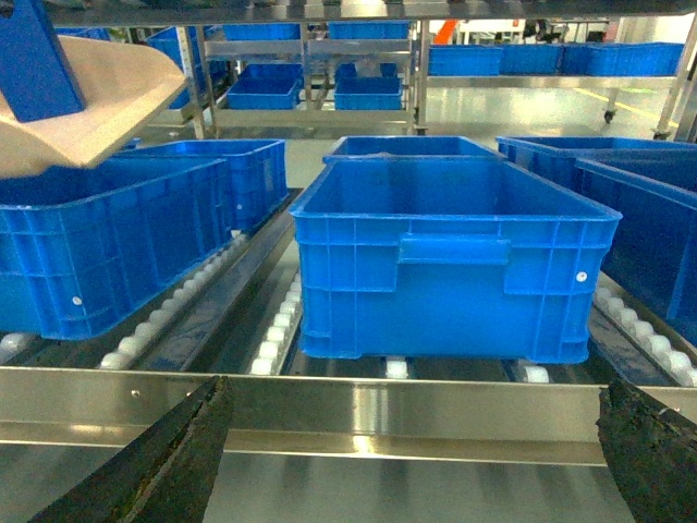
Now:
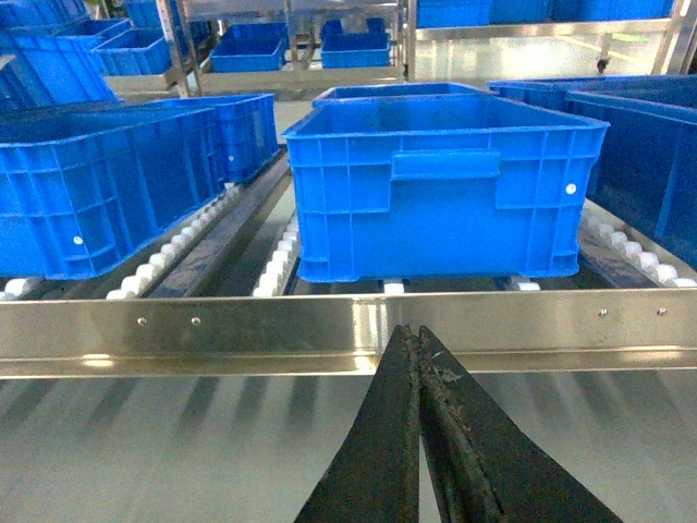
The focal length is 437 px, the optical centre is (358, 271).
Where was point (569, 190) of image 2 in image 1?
[579, 277]
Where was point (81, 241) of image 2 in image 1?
[79, 302]
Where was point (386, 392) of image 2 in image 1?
on the gripper
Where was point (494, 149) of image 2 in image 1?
[504, 237]
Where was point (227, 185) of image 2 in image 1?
[233, 233]
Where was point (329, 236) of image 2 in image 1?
[332, 312]
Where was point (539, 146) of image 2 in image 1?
[550, 235]
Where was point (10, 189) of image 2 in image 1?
[13, 249]
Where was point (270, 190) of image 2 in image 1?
[276, 243]
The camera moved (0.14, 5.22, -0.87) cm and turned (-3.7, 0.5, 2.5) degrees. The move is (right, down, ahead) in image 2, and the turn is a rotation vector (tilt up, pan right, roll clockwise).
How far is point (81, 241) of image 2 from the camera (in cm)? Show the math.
Match in image 1: (79, 302)
Lens distortion: small
Corrected for the turn = (79, 302) rotated by (3.7, -0.5, -2.5) degrees = (76, 286)
Parallax in y = 286 - 241 = 45 px
Pixels from centre = 286 - 271 = 15 px
Depth = (focal length * move down - pixels from centre * move ahead) / parallax = (437 * 5.22 - 15 * (-0.87)) / 45 = (2281.14 - (-13.05)) / 45 = 2294.19 / 45 = 51.0 cm
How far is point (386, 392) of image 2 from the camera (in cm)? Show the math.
Match in image 1: it moves with the camera, so can't triangulate
Depth ≈ 8.1 cm
